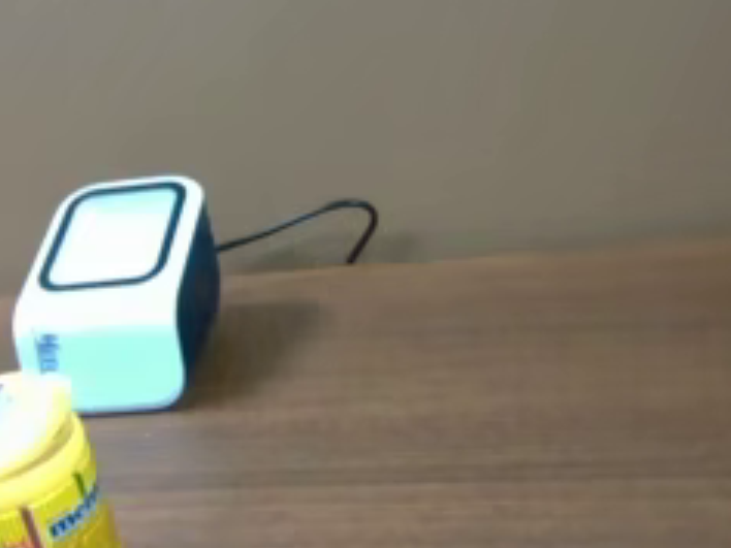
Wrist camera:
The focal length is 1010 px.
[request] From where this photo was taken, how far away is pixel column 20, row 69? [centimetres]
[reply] Approx. 64.1 centimetres
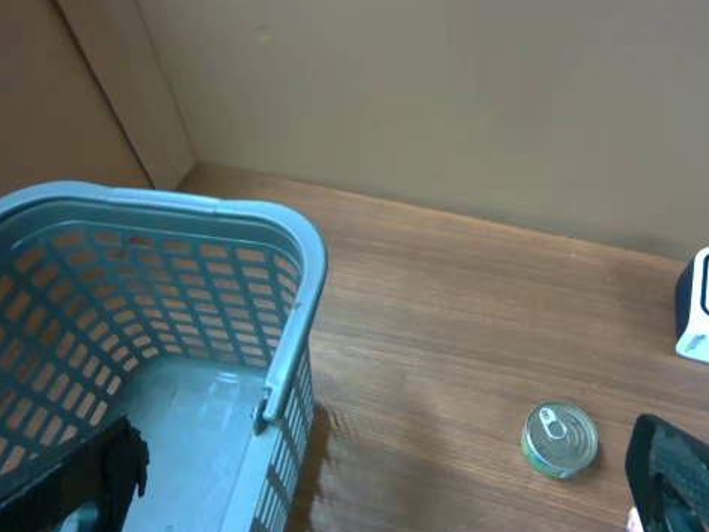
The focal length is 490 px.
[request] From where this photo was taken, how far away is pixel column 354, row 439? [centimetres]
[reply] Approx. 56.3 centimetres
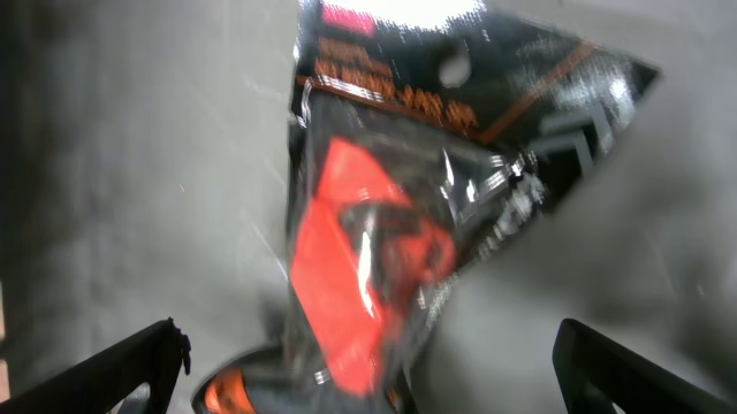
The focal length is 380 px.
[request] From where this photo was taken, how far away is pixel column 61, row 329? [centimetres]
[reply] Approx. 15.8 centimetres
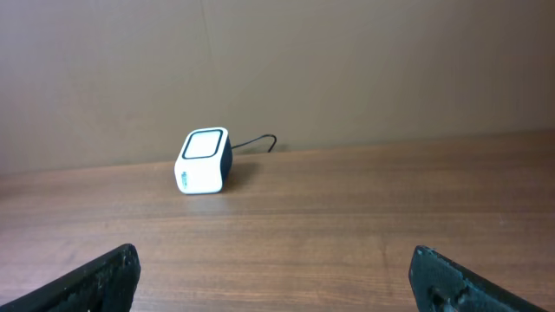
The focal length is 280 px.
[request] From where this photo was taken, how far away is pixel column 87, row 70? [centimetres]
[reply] Approx. 63.9 centimetres
